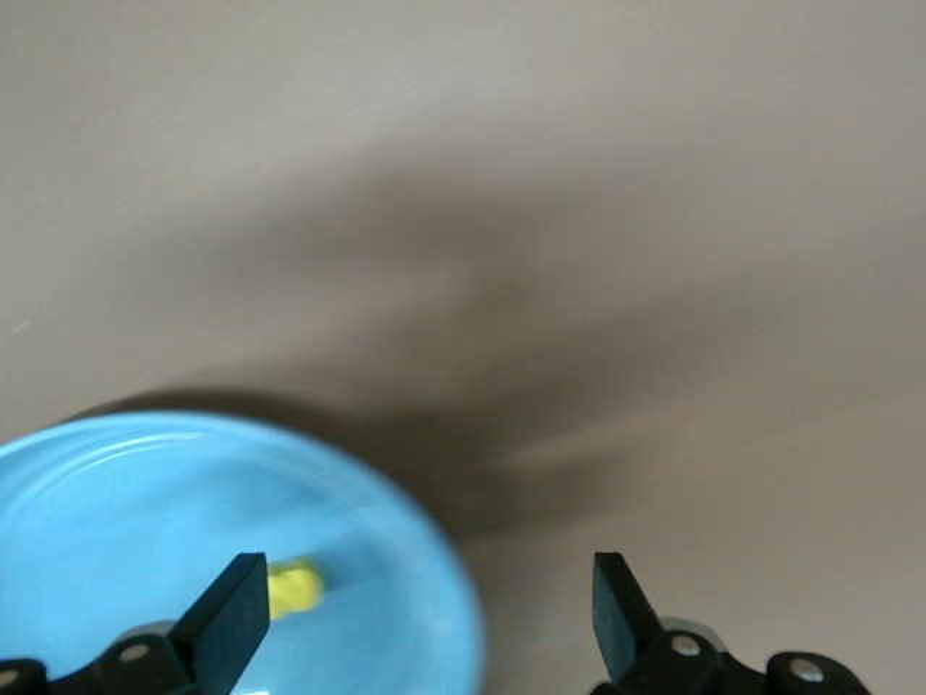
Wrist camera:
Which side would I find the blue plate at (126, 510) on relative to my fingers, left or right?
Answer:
left
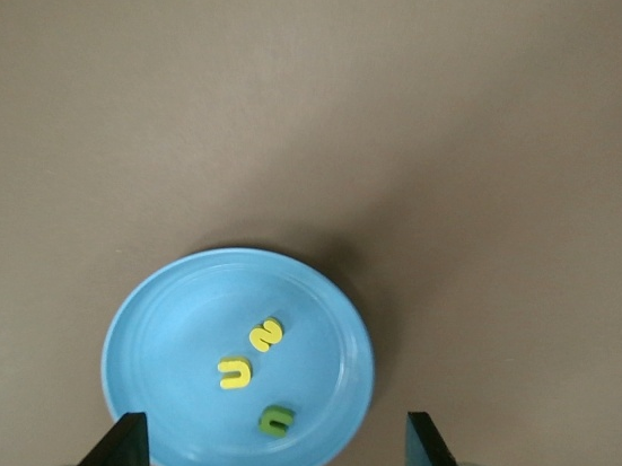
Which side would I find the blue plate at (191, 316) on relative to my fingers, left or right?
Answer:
left
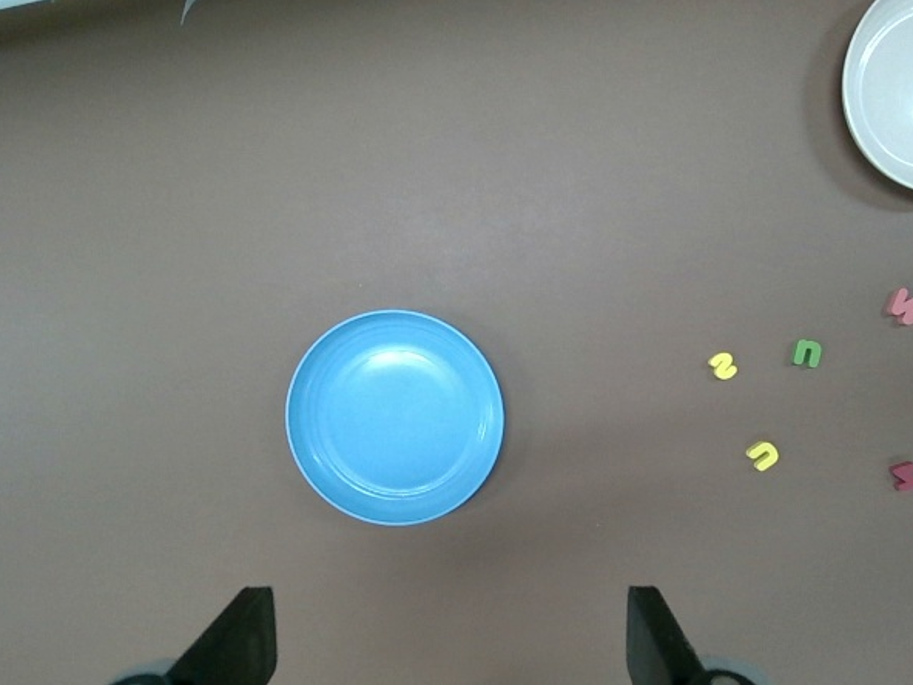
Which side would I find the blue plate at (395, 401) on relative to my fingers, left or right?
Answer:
left
